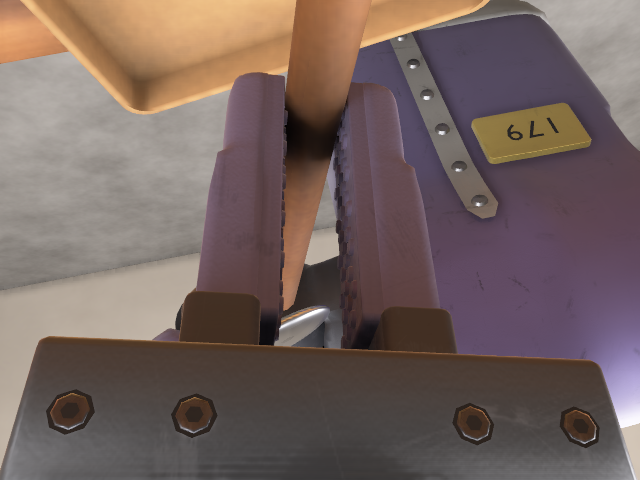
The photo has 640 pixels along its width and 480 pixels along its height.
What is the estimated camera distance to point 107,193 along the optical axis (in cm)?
186.1

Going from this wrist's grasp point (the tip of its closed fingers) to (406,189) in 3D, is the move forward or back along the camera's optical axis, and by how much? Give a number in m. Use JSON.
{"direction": "back", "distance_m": 0.023}

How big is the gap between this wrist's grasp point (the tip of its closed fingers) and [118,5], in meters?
0.145

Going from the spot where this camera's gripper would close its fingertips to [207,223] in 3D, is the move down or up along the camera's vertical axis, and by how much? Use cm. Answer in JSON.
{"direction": "down", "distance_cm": 2.5}

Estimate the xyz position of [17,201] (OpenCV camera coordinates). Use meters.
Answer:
(-0.909, -0.116, 1.809)

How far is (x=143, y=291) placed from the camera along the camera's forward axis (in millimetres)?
2319

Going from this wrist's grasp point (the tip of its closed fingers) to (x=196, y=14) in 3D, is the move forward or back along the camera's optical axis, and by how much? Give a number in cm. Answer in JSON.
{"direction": "forward", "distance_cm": 11.7}

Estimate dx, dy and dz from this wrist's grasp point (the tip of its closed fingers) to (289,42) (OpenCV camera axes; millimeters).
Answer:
(-11, -56, 128)

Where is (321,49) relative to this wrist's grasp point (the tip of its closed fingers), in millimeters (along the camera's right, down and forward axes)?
(2, -4, -28)

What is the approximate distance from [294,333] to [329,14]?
0.493ft

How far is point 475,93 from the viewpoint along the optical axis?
41.0cm

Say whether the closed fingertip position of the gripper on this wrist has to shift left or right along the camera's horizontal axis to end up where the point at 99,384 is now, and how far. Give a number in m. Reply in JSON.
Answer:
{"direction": "left", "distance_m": 0.022}

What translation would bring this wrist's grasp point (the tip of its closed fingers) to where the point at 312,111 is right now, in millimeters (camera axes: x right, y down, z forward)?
(0, 4, -15)

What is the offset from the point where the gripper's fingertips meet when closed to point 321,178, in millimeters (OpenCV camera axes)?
(2, 14, 9)

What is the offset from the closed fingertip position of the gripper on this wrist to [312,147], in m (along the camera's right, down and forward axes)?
(0.000, 0.009, -0.005)

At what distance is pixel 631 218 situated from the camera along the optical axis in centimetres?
31.8

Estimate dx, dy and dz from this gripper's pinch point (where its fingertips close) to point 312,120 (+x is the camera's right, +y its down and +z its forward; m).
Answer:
(0.000, 0.005, -0.012)

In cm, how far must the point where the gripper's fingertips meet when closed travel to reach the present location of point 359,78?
32.1
